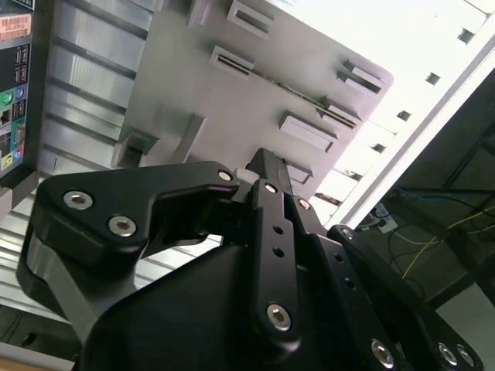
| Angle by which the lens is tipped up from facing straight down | 32° |
